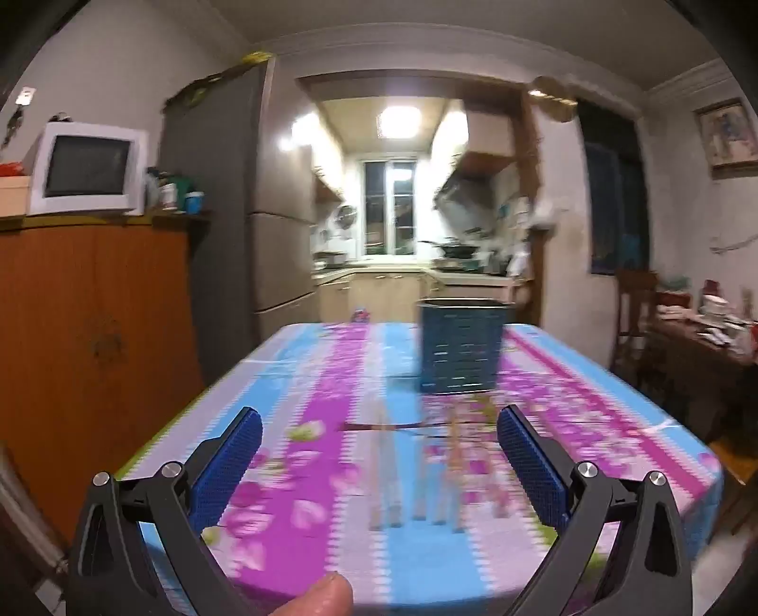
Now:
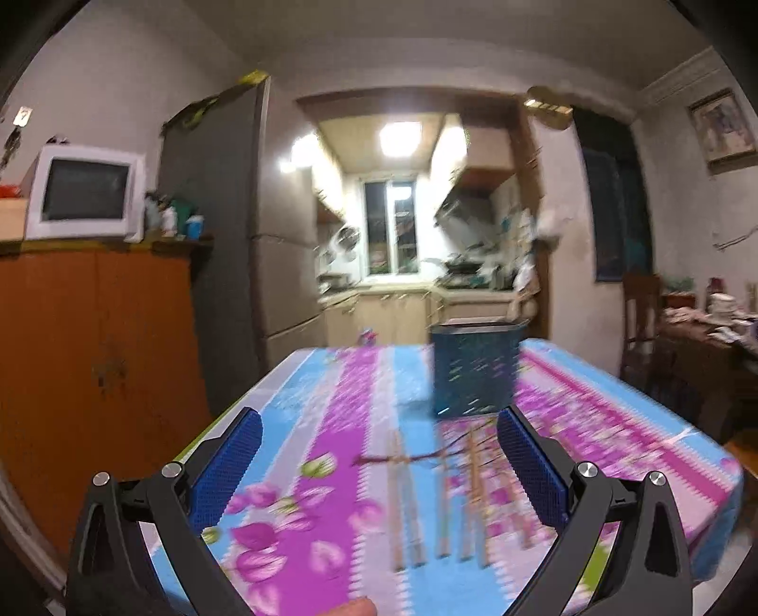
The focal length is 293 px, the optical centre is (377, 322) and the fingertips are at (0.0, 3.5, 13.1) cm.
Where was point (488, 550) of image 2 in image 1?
[462, 516]
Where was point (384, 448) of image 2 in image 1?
[369, 417]
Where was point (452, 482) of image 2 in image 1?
[431, 451]
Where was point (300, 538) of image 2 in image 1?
[285, 496]
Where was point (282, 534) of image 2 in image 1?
[268, 493]
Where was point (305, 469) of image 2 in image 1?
[293, 433]
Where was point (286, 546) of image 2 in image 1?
[272, 504]
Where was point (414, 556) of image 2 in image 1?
[391, 517]
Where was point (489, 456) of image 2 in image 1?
[469, 429]
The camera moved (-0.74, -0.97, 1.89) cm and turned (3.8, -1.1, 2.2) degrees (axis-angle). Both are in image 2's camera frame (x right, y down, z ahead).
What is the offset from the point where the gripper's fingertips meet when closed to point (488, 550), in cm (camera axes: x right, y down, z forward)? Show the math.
Match in image 1: (462, 516)
Lens distortion: too large to triangulate
Depth by eye ≈ 17.8 cm
Right of the camera ≈ 9.4 cm
Down from the camera ≈ 19.3 cm
Offset = (right, down, depth) − fingertips = (9.4, 19.3, 17.8) − (0.0, 3.5, 13.1) = (9.4, 15.8, 4.7) cm
Would closing now pinch that exact spot? no
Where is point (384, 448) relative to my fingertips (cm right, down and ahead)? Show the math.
Match in image 1: (369, 417)
Lens distortion: too large to triangulate
Depth by eye ≈ 35.8 cm
Right of the camera ≈ 0.9 cm
Down from the camera ≈ 16.4 cm
Offset = (right, down, depth) − fingertips = (0.9, 16.4, 35.8) − (0.0, 3.5, 13.1) = (0.9, 12.9, 22.7) cm
Would closing now pinch that exact spot? no
